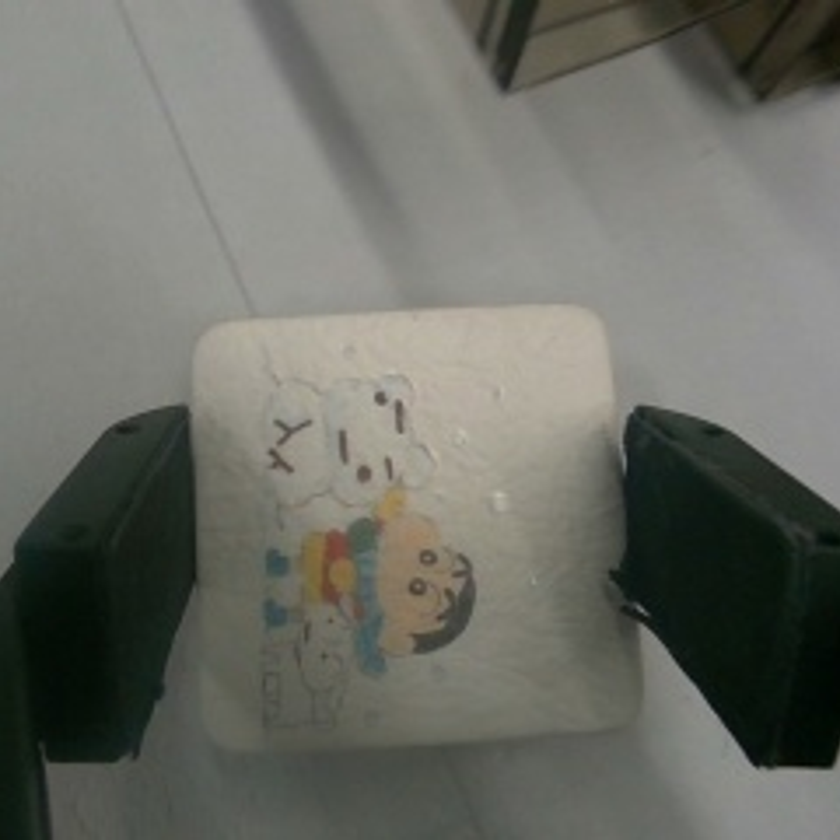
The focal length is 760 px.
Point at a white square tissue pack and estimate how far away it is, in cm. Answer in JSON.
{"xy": [407, 456], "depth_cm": 8.7}
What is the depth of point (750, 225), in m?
0.134
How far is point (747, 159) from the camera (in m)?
0.137
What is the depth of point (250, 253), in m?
0.133
